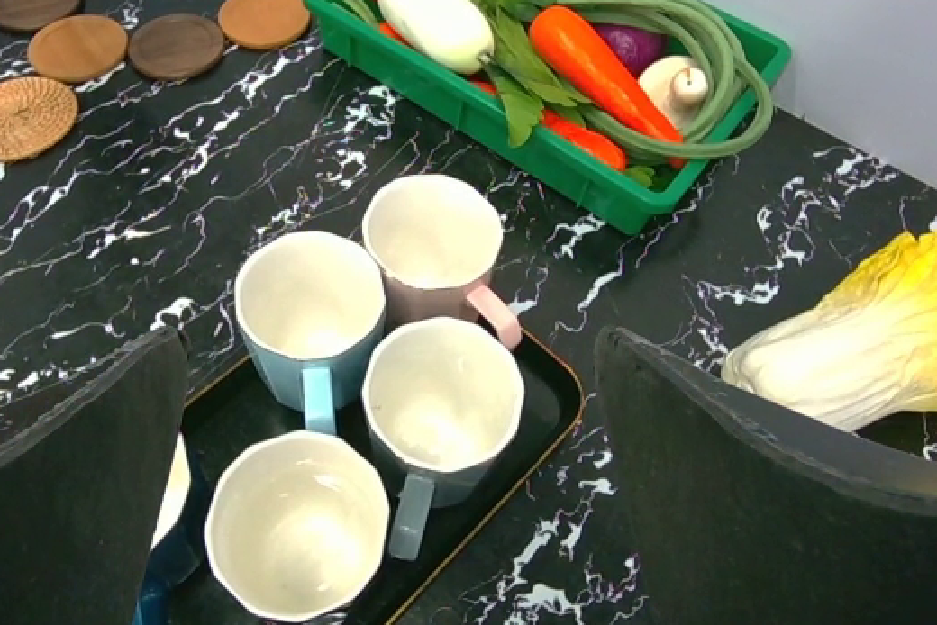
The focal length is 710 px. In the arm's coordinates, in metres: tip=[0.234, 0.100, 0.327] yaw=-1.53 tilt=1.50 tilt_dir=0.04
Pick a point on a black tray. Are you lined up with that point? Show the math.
Black tray: pixel (233, 413)
Going straight down, the gripper lands at: (378, 571)
Error right in the picture ≈ -0.095 m
Error up in the picture ≈ 0.119 m
Picture right, in the arm's axes = (cos(yaw), sin(yaw)) = (cos(-1.53), sin(-1.53)) = (0.041, -0.999)
Picture up, in the arm's axes = (-sin(yaw), cos(yaw)) = (0.999, 0.041)
Move = error right × picture right + error up × picture up = -0.095 × (0.041, -0.999) + 0.119 × (0.999, 0.041) = (0.115, 0.100) m
Target = tip + move = (0.234, 0.100) + (0.115, 0.100) = (0.349, 0.200) m
Distance to move = √(0.115² + 0.100²) = 0.152 m
Lined up (within 0.02 m)? 0.152 ≥ 0.02, so no
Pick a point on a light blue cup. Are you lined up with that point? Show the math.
Light blue cup: pixel (309, 290)
Going straight down, the gripper lands at: (378, 571)
Error right in the picture ≈ -0.044 m
Error up in the picture ≈ 0.157 m
Picture right, in the arm's axes = (cos(yaw), sin(yaw)) = (cos(-1.53), sin(-1.53)) = (0.041, -0.999)
Picture up, in the arm's axes = (-sin(yaw), cos(yaw)) = (0.999, 0.041)
Move = error right × picture right + error up × picture up = -0.044 × (0.041, -0.999) + 0.157 × (0.999, 0.041) = (0.155, 0.050) m
Target = tip + move = (0.234, 0.100) + (0.155, 0.050) = (0.389, 0.150) m
Distance to move = √(0.155² + 0.050²) = 0.163 m
Lined up (within 0.02 m)? 0.163 ≥ 0.02, so no
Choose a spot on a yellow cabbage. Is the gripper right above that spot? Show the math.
Yellow cabbage: pixel (882, 348)
Going straight down, the gripper lands at: (378, 571)
Error right in the picture ≈ 0.307 m
Error up in the picture ≈ 0.137 m
Picture right, in the arm's axes = (cos(yaw), sin(yaw)) = (cos(-1.53), sin(-1.53)) = (0.041, -0.999)
Picture up, in the arm's axes = (-sin(yaw), cos(yaw)) = (0.999, 0.041)
Move = error right × picture right + error up × picture up = 0.307 × (0.041, -0.999) + 0.137 × (0.999, 0.041) = (0.149, -0.301) m
Target = tip + move = (0.234, 0.100) + (0.149, -0.301) = (0.383, -0.201) m
Distance to move = √(0.149² + (-0.301)²) = 0.336 m
Lined up (within 0.02 m)? 0.336 ≥ 0.02, so no
